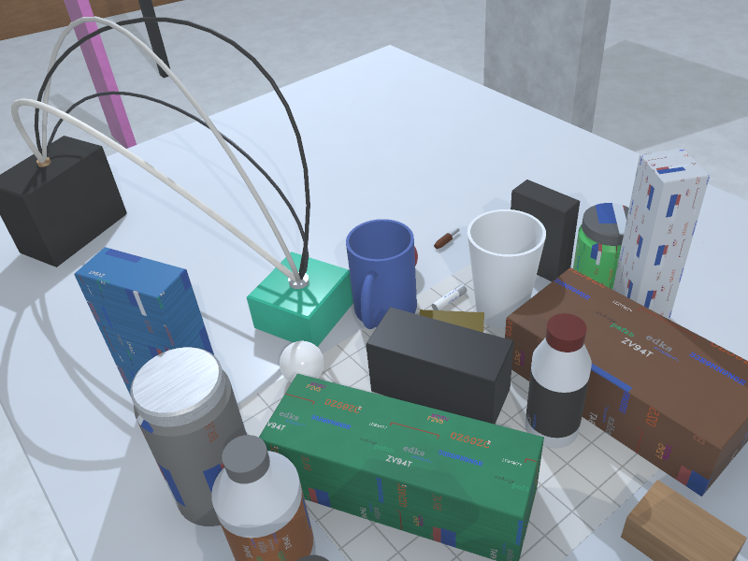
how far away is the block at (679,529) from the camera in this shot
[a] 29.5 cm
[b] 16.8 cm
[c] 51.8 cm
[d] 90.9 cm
[c]
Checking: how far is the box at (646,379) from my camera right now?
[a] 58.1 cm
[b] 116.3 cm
[a]
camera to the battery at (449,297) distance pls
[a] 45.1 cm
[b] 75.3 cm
[b]
